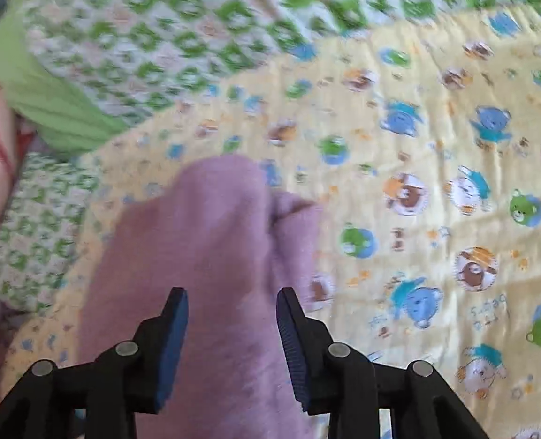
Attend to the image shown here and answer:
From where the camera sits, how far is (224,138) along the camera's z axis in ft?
1.000

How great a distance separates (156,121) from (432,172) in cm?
38.2

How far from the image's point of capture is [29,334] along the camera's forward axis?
1.337 feet

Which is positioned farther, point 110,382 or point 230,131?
point 230,131

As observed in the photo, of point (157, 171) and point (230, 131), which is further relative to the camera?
point (157, 171)

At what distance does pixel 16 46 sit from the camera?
0.268 m

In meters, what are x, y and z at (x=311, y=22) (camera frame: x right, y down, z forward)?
(0.051, -0.207, 0.254)

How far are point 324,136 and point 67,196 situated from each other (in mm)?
482

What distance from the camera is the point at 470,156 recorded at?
165 mm

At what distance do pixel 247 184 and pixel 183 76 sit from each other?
0.255 metres

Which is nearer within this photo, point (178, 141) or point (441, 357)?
point (441, 357)

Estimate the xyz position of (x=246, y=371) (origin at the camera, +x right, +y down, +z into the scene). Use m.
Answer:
(-0.010, 0.076, 0.131)

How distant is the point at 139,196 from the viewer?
364 mm

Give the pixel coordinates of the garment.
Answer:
[214,268]

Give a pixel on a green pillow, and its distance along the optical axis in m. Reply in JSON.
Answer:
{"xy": [45, 95], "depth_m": 0.374}

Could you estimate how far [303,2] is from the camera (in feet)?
0.764

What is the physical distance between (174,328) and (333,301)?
0.127 meters

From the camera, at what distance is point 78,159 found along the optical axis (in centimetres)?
51.6

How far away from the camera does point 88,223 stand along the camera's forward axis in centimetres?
44.1

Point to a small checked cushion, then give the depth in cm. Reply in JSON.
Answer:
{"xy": [36, 235], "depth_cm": 41.6}
